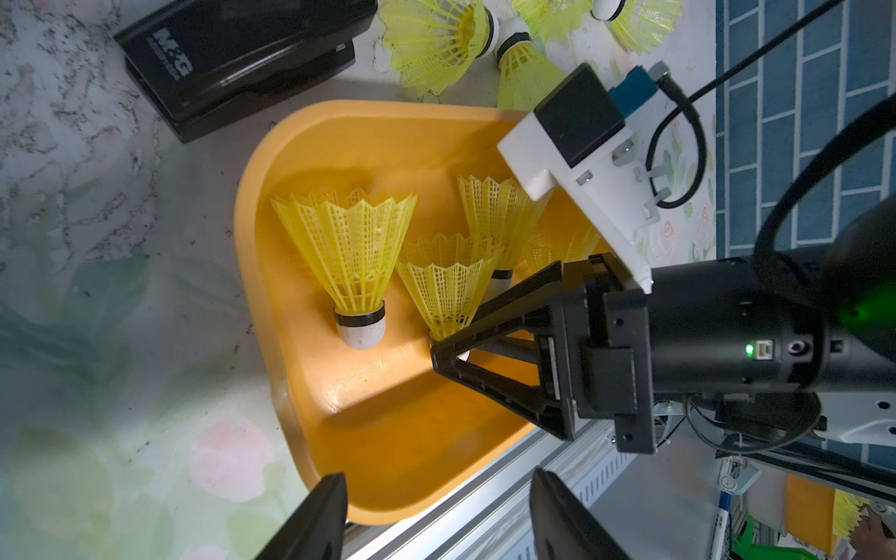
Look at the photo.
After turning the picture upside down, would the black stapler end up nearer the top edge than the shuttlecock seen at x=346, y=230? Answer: no
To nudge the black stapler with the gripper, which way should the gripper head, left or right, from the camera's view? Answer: left
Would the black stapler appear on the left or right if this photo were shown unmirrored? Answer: left
